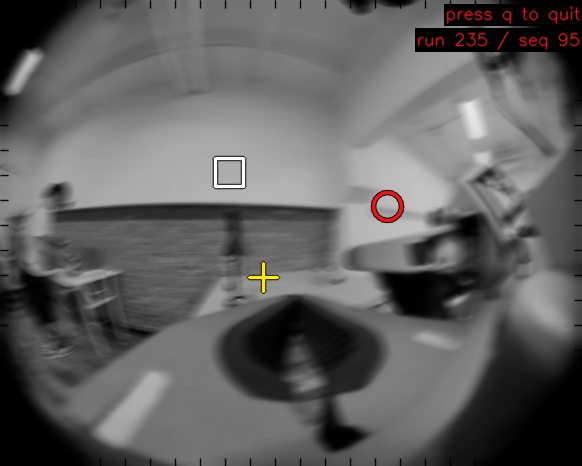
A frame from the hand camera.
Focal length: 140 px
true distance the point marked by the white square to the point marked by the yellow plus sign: 0.99 m
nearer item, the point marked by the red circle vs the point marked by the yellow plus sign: the point marked by the yellow plus sign
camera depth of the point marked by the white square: 1.11 m
